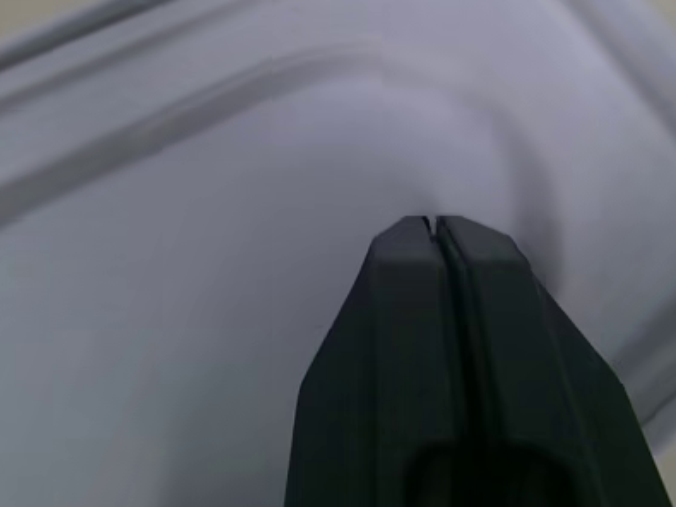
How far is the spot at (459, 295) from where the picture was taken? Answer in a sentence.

The range from the camera to the spot at (459, 295) is 2.9 inches.

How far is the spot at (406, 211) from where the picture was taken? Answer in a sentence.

The range from the camera to the spot at (406, 211) is 4.0 inches.

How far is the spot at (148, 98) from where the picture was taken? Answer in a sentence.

The range from the camera to the spot at (148, 98) is 3.9 inches.

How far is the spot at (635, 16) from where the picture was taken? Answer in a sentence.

The range from the camera to the spot at (635, 16) is 4.1 inches.

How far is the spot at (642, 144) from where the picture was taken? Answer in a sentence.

The range from the camera to the spot at (642, 144) is 4.1 inches.

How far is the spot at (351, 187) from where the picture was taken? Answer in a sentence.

The range from the camera to the spot at (351, 187) is 4.0 inches.

